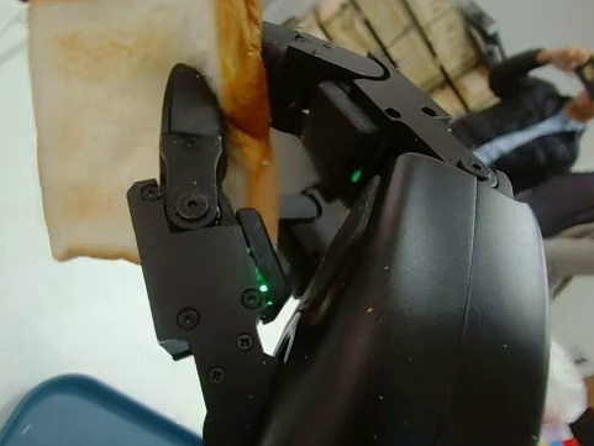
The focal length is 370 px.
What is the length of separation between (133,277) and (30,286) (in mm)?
78

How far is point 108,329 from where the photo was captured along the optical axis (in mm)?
268

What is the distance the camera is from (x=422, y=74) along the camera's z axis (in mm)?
2717

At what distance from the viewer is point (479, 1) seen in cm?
256.2

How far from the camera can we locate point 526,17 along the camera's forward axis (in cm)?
247.6

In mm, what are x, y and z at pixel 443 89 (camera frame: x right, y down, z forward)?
(1061, -962, 2772)

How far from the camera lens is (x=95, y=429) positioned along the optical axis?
8.88 inches

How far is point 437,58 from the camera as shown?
8.808 ft

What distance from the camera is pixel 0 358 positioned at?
209 millimetres

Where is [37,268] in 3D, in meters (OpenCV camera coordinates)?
(-0.182, 0.032, 0.251)

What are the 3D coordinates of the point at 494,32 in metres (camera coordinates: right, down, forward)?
(1.318, -1.269, 2.578)

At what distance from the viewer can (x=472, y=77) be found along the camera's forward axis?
2.743 m

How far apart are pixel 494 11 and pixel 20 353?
3.120 m

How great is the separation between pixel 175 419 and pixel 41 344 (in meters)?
0.109

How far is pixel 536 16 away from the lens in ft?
8.034
